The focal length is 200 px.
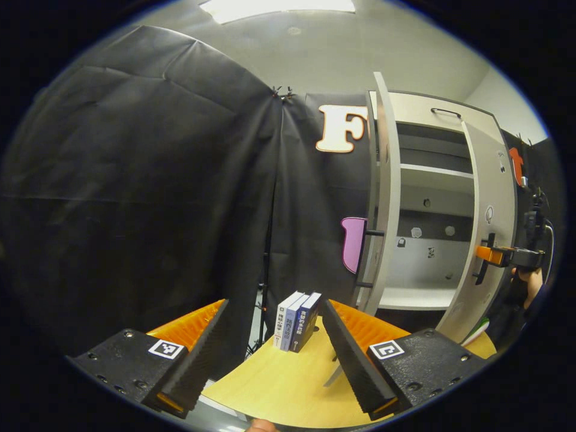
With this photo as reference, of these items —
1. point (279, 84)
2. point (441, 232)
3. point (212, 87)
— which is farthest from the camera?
point (279, 84)

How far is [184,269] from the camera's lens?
47.7 cm

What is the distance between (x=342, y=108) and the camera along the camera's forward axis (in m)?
0.784

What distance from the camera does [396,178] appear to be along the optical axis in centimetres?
22.9

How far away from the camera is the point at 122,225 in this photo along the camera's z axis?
0.305 meters

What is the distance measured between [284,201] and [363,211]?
352 millimetres

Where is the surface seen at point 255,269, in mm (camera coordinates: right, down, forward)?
(-137, 255, 772)

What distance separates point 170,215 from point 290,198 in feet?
1.793

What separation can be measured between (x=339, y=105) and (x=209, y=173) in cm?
74.0

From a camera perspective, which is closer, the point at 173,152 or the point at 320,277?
the point at 173,152

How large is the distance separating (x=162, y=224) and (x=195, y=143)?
0.886 feet

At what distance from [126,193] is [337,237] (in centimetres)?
79.3

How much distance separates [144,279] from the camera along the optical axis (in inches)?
14.12

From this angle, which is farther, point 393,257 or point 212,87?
point 393,257

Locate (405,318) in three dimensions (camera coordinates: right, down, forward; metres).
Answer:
(0.487, 0.471, 0.568)

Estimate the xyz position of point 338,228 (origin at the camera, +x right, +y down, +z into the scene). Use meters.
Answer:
(0.225, 0.061, 0.826)

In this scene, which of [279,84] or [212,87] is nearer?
[212,87]

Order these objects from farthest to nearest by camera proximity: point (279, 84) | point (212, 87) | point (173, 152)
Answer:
point (279, 84) → point (212, 87) → point (173, 152)

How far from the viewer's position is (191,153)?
45.6 cm

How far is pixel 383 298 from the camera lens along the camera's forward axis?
1.574 ft

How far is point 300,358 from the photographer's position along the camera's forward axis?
0.522 metres

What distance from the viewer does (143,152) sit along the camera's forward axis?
32.5 centimetres

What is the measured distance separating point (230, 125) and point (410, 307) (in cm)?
86.3
